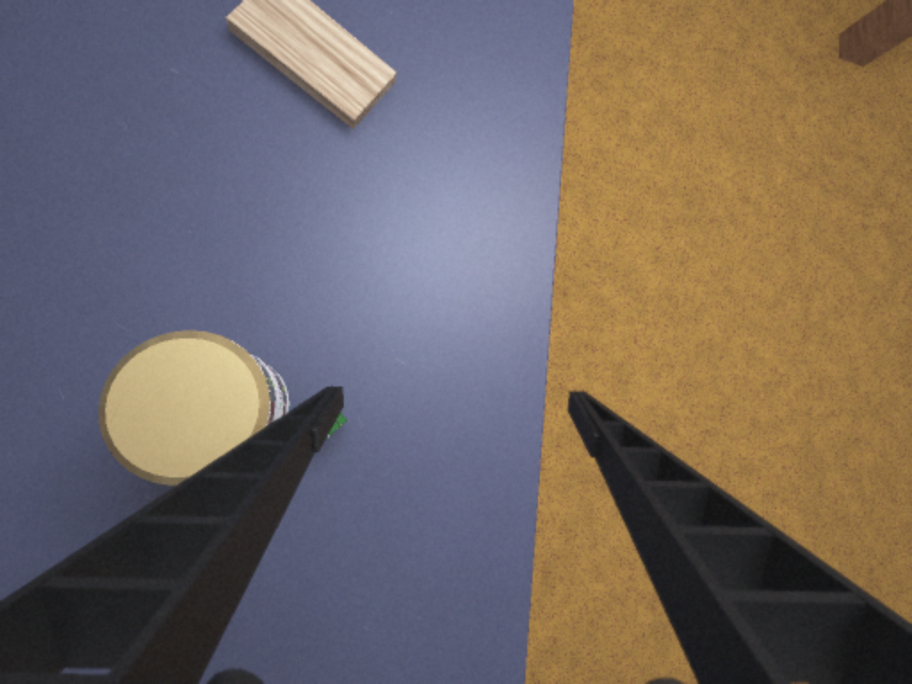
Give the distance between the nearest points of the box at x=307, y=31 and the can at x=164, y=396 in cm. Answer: 19
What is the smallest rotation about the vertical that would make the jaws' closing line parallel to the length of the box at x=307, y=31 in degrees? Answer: 34
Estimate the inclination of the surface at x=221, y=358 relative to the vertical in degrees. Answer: 89
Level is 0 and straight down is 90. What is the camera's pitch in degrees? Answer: 73
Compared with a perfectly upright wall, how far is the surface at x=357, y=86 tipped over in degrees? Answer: 90
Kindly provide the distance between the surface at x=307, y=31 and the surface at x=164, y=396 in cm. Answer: 29
